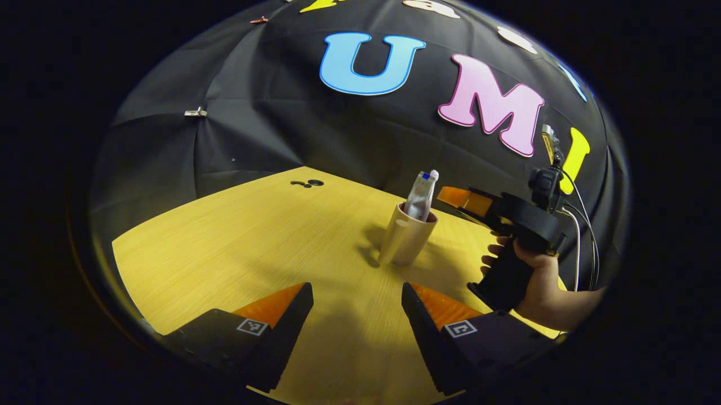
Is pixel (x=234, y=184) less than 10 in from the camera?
No.

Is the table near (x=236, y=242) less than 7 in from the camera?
No.

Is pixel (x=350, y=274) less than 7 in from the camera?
No.

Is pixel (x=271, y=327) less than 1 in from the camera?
No.

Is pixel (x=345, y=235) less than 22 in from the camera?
Yes.

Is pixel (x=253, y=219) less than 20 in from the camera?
Yes.

